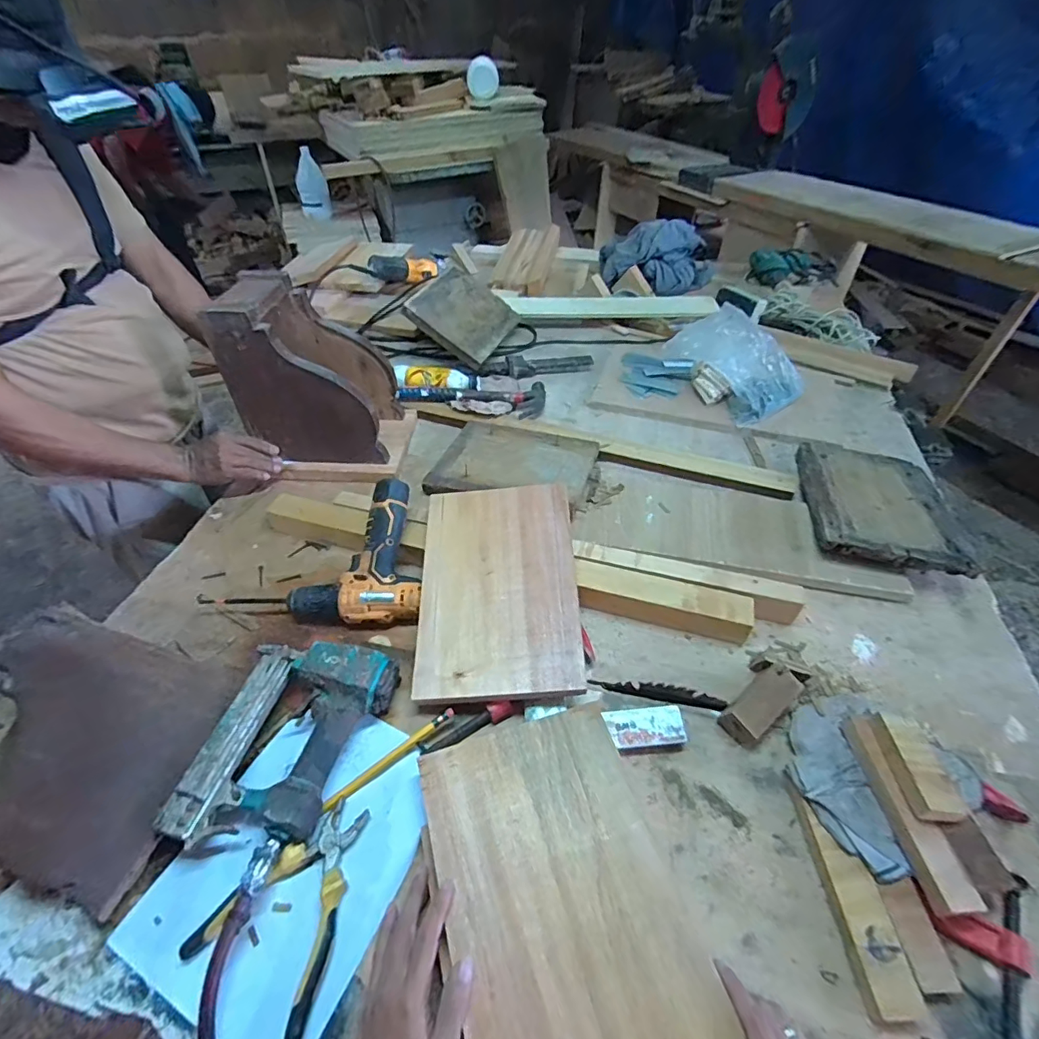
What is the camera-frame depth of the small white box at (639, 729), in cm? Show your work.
Edge pixels: (607, 731), (684, 722)
Physical size across the view ≈ 8.8 cm
Size in the image = √((684 − 607)² + (731 − 722)²) = 78 px
Focal length ≈ 510 px
Depth = focal length × physical size / size in the image = 510 × 8.8 / 78 = 57.5 cm
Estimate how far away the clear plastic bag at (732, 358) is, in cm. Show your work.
Edge pixels: (692, 322), (784, 408)
Physical size across the view ≈ 26.4 cm
Size in the image = √((784 − 692)² + (408 − 322)²) = 126 px
Depth = focal length × physical size / size in the image = 510 × 26.4 / 126 = 106.9 cm
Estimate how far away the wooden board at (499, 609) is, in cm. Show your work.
Edge pixels: (496, 489), (496, 701)
Physical size across the view ≈ 28.0 cm
Size in the image = 701 − 489 = 212 px
Depth = focal length × physical size / size in the image = 510 × 28.0 / 212 = 67.4 cm
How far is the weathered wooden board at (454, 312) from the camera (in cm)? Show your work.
Edge pixels: (426, 284), (497, 348)
Physical size across the view ≈ 22.3 cm
Size in the image = √((497 − 426)² + (348 − 284)²) = 96 px
Depth = focal length × physical size / size in the image = 510 × 22.3 / 96 = 118.5 cm
